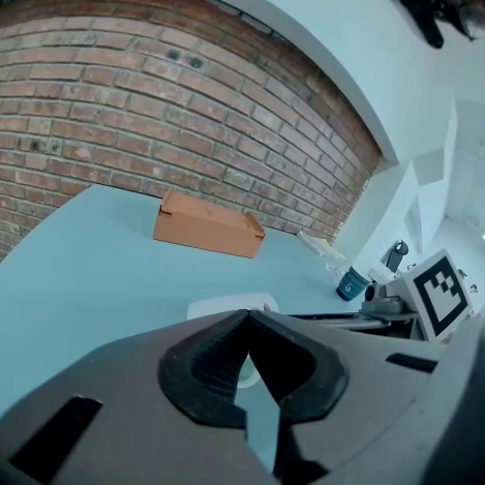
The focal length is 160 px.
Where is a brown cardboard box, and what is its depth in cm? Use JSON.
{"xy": [208, 224], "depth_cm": 30.9}
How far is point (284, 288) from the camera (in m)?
0.340
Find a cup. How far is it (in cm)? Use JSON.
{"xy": [352, 284], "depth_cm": 37.3}
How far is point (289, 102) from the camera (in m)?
0.434
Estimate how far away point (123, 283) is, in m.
0.183
